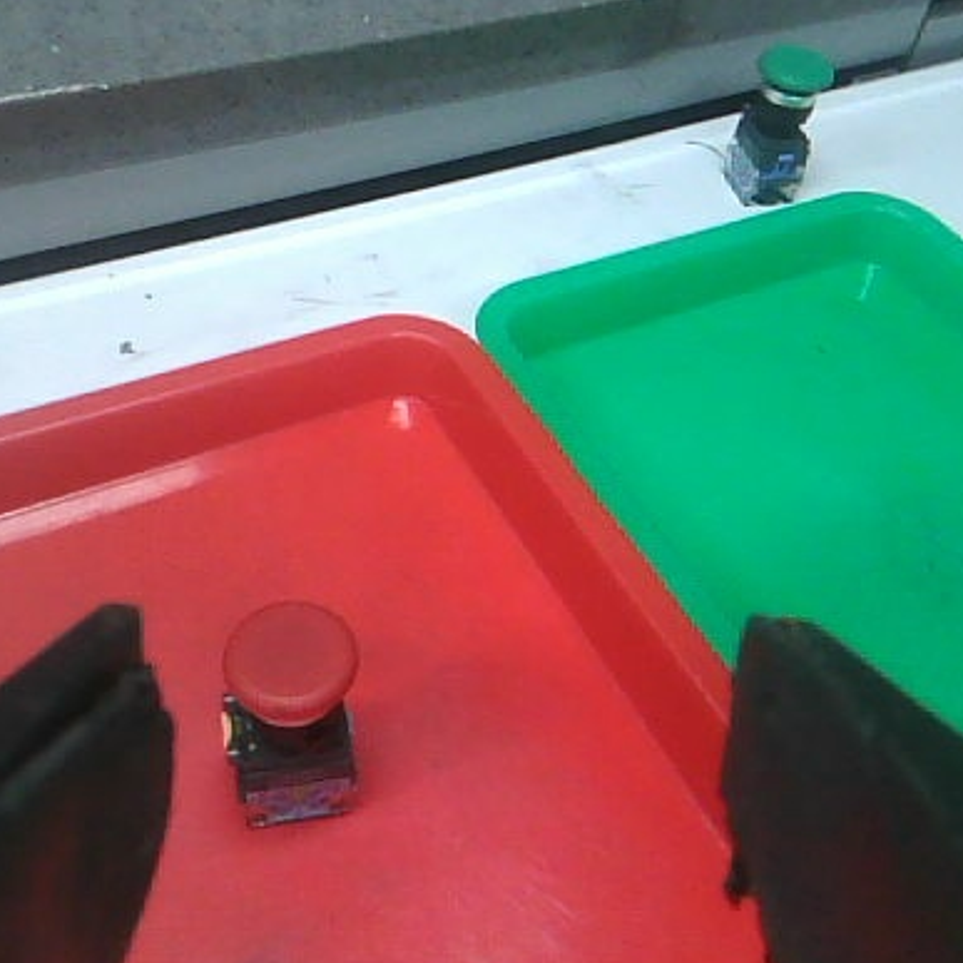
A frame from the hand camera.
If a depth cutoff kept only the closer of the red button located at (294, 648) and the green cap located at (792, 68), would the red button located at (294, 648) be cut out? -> no
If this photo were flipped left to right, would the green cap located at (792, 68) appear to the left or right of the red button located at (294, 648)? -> left
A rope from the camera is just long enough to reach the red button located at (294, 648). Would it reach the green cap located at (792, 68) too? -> no
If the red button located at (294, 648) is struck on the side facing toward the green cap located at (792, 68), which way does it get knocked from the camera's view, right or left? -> left
